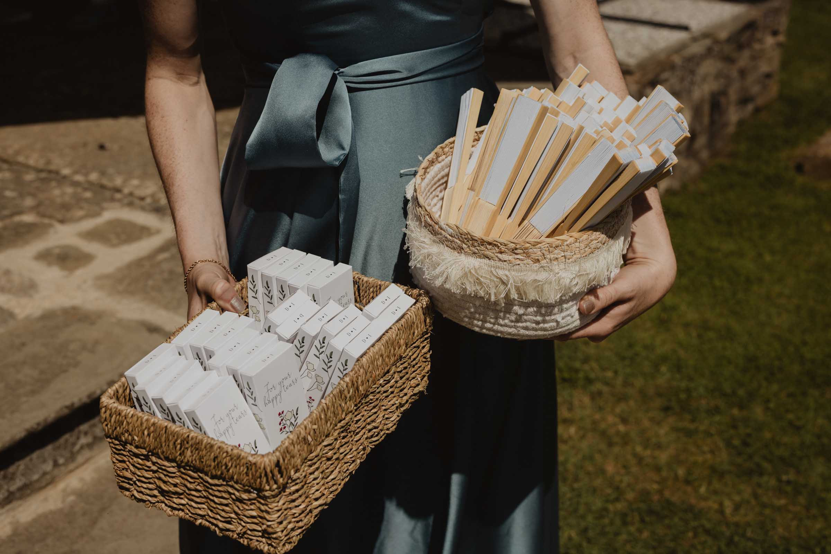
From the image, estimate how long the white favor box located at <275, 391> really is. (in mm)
104 millimetres.

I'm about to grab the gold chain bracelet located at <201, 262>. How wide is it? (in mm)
53 millimetres.

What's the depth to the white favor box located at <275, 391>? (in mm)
1145 millimetres.

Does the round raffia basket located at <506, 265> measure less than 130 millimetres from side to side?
No.

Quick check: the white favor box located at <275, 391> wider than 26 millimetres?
Yes.

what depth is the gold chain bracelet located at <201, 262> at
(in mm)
1337 millimetres.

